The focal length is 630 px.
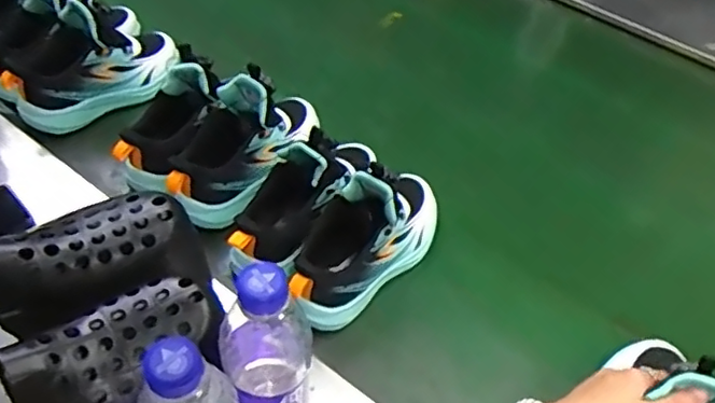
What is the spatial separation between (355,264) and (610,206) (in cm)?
44.5

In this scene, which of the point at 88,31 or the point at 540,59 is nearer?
the point at 88,31

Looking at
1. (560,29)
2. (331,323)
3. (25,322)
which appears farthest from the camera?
(560,29)

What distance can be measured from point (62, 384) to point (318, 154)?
11.84 inches

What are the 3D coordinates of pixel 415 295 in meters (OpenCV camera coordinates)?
(0.064, 0.105, 0.704)

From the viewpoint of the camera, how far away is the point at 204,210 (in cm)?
66.9

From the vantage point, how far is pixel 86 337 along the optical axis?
442mm

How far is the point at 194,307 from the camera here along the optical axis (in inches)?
18.48

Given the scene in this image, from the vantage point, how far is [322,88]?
890 mm

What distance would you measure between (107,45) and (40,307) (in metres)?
0.397

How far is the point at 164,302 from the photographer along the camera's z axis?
1.530 ft

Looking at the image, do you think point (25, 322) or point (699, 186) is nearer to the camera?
point (25, 322)

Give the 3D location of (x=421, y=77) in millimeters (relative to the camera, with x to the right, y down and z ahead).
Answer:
(93, -180, 910)

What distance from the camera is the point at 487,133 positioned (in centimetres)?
91.1

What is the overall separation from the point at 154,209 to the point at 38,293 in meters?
0.102

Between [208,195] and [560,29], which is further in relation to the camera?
[560,29]

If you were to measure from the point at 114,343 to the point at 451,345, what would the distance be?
1.205 ft

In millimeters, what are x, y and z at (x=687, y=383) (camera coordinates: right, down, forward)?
(254, 139, 484)

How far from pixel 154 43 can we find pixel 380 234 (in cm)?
44.0

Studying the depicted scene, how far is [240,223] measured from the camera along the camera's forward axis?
59.3 cm

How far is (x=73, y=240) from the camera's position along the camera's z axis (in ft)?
1.557

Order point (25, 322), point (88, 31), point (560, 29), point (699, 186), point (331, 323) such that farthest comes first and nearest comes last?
point (560, 29), point (699, 186), point (88, 31), point (331, 323), point (25, 322)

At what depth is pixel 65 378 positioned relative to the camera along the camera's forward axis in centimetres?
41.5
